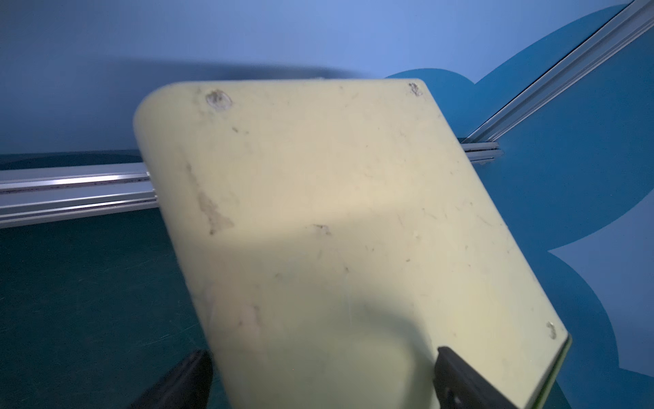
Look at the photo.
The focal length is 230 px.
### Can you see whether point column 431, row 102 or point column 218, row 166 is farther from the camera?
point column 431, row 102

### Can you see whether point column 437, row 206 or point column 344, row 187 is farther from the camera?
point column 437, row 206

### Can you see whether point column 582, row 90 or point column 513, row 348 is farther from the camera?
point column 582, row 90

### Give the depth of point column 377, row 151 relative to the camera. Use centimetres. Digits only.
12.7

